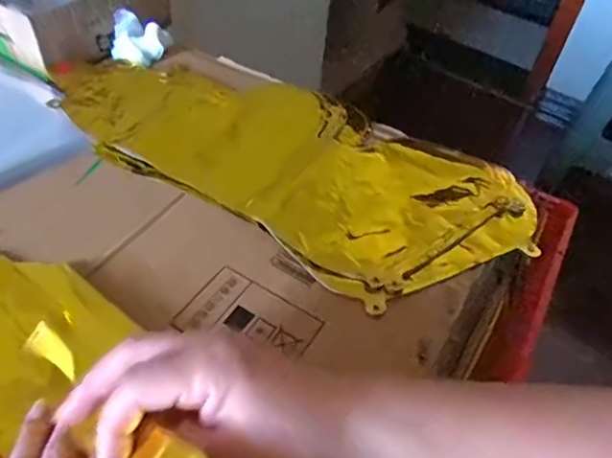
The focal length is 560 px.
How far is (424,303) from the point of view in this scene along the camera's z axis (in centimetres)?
42.3

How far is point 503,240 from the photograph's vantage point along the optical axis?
18.48 inches

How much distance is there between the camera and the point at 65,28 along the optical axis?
1.882ft

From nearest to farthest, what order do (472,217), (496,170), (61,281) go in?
(61,281) < (472,217) < (496,170)

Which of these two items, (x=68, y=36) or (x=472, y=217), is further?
(x=68, y=36)

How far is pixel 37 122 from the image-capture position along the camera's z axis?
0.546m

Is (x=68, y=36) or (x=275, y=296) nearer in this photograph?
(x=275, y=296)

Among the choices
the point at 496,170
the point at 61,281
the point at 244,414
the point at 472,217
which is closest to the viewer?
the point at 244,414

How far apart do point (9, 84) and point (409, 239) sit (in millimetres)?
437

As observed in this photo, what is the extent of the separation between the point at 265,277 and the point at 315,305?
44 mm

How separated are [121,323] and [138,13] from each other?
1.310 ft

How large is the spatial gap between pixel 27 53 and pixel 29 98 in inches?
2.27

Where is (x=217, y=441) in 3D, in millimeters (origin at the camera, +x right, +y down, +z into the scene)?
(-39, 94, 247)

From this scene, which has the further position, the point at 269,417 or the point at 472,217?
the point at 472,217

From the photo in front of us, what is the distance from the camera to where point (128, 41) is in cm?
61.1

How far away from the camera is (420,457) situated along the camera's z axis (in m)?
0.259

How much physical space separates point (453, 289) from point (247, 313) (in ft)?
0.529

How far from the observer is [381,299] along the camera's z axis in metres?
0.418

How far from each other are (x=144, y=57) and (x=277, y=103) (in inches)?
6.47

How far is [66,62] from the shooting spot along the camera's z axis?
570 millimetres

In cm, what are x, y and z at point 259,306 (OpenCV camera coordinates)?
(-3.4, 5.6, 40.5)

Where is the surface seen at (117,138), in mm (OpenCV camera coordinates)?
(-171, -82, 505)

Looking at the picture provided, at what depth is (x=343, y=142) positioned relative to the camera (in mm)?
537
